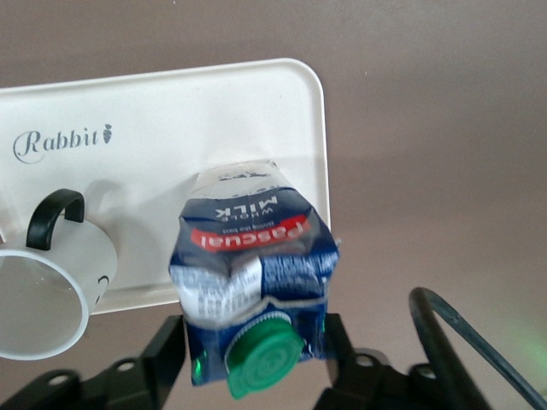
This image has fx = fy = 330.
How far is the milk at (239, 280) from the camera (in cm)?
13.4
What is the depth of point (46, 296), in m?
0.299
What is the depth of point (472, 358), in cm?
43.3
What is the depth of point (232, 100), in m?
0.291
